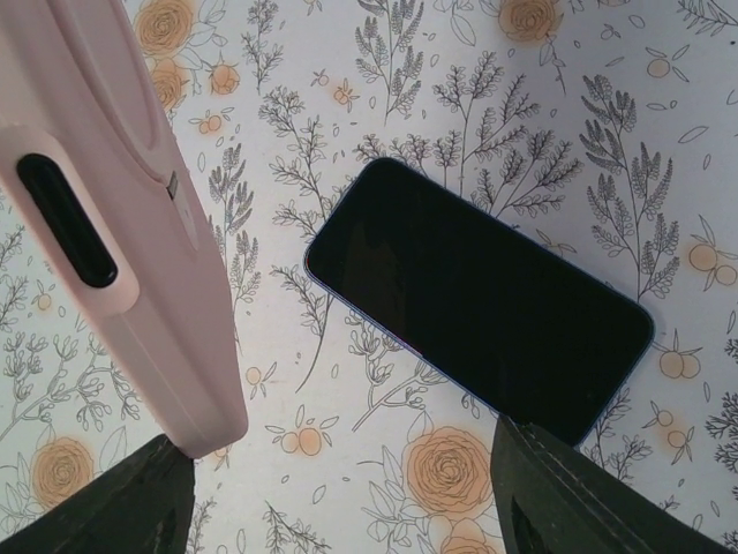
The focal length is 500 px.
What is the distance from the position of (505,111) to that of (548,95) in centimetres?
2.1

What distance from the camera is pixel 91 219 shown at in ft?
0.223

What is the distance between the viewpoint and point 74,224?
67 mm

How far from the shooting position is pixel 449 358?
0.723 feet

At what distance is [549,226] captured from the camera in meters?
0.230

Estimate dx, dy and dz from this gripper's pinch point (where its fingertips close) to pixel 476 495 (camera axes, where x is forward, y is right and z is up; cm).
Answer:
(12.3, 5.0, -6.1)

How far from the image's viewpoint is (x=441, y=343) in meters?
0.222

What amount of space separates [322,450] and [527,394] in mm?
97

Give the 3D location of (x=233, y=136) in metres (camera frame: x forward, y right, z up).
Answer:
(0.267, -0.074, 0.076)

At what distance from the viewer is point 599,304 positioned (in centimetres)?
21.3

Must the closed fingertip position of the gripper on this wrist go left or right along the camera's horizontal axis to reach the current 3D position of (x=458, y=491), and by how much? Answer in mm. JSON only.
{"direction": "right", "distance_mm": 42}

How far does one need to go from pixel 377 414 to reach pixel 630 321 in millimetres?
116

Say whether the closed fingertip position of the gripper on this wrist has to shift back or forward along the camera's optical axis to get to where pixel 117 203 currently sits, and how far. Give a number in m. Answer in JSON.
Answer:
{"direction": "back", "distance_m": 0.023}

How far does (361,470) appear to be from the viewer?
228mm

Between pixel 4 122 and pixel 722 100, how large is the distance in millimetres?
268

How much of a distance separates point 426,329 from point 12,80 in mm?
186

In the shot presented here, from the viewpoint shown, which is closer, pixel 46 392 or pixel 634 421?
pixel 634 421

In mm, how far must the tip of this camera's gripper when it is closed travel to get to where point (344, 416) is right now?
142

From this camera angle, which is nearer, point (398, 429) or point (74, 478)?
point (398, 429)

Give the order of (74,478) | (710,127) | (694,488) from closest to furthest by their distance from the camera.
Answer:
(694,488), (710,127), (74,478)

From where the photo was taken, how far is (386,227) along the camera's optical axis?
23.6 centimetres

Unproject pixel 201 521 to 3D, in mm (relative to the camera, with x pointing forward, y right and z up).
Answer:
(237, -83, -120)

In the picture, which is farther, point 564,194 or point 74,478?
point 74,478

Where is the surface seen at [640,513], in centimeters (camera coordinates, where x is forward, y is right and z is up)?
(6.2, 3.3, -2.9)

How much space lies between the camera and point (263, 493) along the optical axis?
0.768 ft

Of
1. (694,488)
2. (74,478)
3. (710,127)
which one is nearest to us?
(694,488)

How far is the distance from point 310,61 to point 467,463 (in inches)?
8.53
